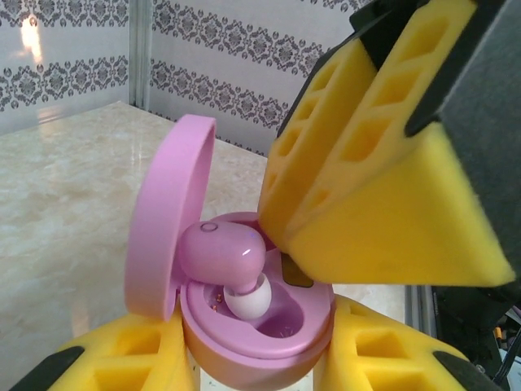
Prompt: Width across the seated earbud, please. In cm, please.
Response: 1.6

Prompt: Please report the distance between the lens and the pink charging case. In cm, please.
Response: 7.1

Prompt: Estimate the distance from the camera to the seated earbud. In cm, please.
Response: 7.5

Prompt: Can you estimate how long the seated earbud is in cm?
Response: 2.7

